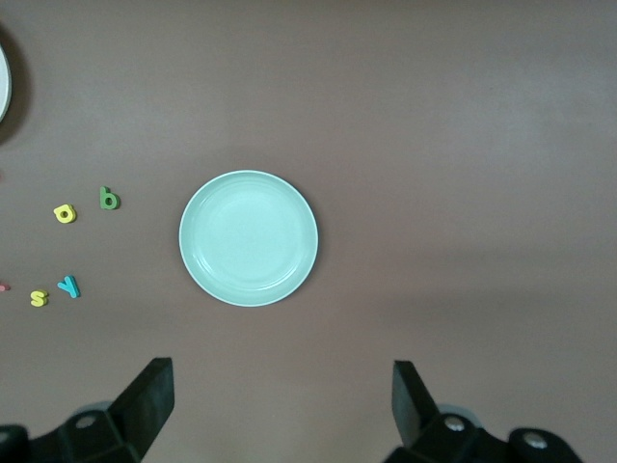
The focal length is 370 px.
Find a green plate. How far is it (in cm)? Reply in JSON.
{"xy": [248, 238], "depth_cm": 55.5}
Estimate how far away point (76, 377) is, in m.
0.596
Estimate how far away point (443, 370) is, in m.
0.596
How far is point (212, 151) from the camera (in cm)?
53.8
